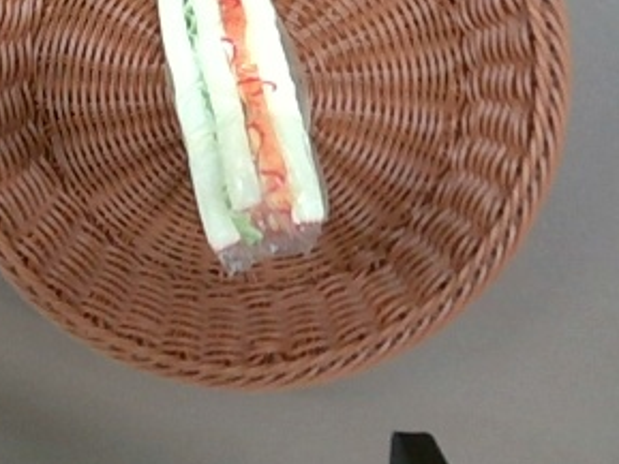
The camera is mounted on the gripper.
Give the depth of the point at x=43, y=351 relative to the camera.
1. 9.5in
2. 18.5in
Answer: 2. 18.5in
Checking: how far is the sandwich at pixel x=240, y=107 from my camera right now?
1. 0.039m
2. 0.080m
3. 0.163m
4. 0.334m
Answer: 4. 0.334m
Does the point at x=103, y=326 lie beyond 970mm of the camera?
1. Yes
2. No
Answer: 2. No
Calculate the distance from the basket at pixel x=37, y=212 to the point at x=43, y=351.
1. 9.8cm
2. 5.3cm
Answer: 1. 9.8cm
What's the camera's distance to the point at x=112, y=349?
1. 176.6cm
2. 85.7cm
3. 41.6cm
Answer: 3. 41.6cm
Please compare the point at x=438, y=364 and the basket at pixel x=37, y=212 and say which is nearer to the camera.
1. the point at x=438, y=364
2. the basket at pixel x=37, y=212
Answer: 2. the basket at pixel x=37, y=212
